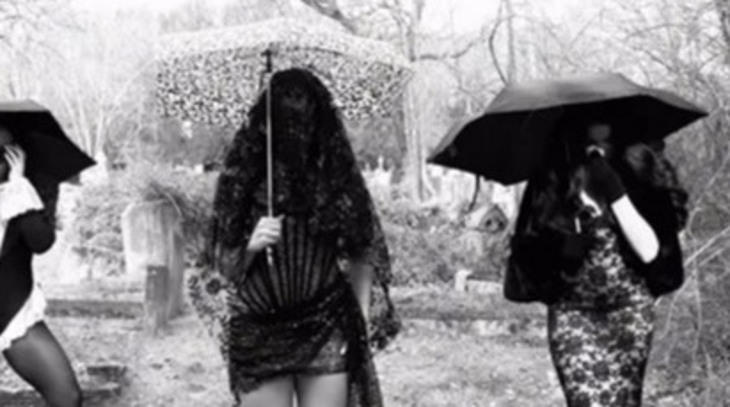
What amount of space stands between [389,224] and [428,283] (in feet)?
5.31

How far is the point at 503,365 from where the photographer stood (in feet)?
28.8

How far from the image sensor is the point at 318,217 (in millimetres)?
3746

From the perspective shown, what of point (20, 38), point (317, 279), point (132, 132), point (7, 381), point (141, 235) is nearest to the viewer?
point (317, 279)

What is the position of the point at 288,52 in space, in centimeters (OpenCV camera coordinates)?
(-40, -79, 561)

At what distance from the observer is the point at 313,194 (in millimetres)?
3762

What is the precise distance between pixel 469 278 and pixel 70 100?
34.3 metres

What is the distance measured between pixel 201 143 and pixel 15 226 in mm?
31682

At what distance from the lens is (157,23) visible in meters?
46.5

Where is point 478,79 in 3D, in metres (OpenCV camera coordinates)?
(2.26, -2.46, 21.18)

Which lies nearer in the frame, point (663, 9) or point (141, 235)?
point (663, 9)

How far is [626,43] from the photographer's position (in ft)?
30.2

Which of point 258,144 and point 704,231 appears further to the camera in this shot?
point 704,231

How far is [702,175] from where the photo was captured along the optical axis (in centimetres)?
849

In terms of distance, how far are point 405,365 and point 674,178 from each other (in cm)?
497

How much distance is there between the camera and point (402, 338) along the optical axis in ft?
32.9

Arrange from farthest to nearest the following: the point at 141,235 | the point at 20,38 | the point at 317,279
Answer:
the point at 20,38, the point at 141,235, the point at 317,279

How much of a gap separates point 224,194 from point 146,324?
6.30 m

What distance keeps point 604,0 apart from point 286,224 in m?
9.36

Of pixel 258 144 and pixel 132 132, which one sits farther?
pixel 132 132

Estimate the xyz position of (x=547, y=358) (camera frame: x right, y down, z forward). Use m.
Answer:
(1.57, 1.33, 9.14)

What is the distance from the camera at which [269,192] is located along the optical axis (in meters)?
3.75

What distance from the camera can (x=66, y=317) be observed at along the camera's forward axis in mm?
10356
